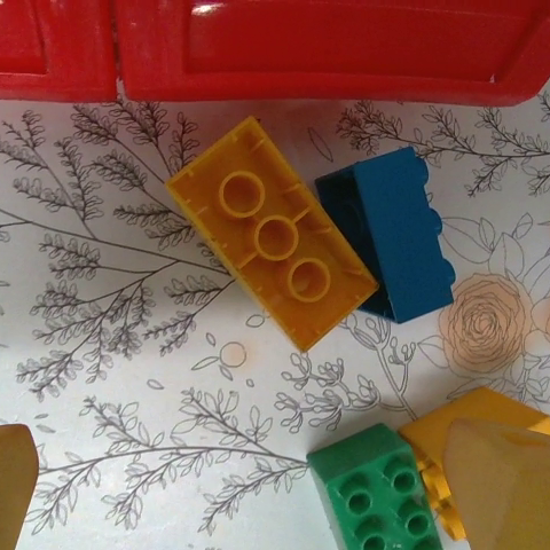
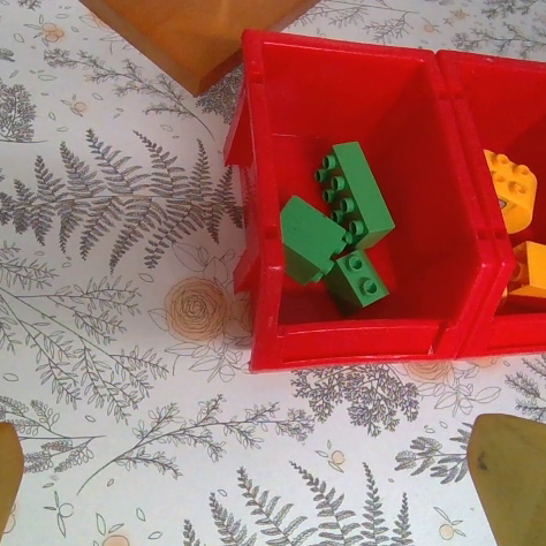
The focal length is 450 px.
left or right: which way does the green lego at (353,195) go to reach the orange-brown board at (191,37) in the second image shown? left
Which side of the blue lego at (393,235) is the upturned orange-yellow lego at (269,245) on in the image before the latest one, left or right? left
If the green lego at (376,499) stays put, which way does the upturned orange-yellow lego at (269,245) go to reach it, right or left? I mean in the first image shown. right
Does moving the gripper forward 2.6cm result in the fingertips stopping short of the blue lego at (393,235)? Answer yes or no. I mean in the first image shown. yes
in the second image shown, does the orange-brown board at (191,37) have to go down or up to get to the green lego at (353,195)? down
